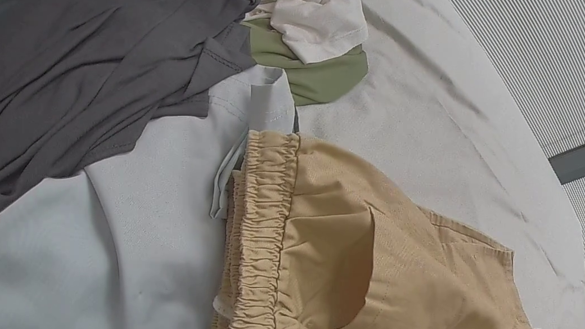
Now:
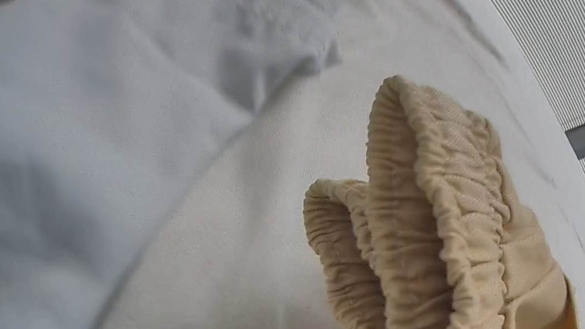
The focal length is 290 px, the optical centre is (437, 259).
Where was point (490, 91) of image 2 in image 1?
[467, 146]
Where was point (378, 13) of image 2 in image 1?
[371, 104]
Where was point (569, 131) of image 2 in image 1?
[560, 155]
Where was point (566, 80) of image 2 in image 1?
[555, 108]
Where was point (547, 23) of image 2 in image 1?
[537, 56]
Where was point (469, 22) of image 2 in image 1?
[452, 83]
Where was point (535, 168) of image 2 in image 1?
[509, 207]
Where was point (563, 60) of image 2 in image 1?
[553, 90]
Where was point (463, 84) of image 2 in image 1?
[441, 148]
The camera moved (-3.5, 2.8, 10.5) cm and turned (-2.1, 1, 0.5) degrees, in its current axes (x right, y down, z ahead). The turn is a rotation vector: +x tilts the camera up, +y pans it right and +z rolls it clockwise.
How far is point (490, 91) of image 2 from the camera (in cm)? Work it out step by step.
In image 1: (467, 146)
Lens distortion: too large to triangulate
Depth by eye ≈ 39.6 cm
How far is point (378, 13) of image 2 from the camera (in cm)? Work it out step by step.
In image 1: (371, 104)
Lens distortion: too large to triangulate
Depth by eye ≈ 22.3 cm
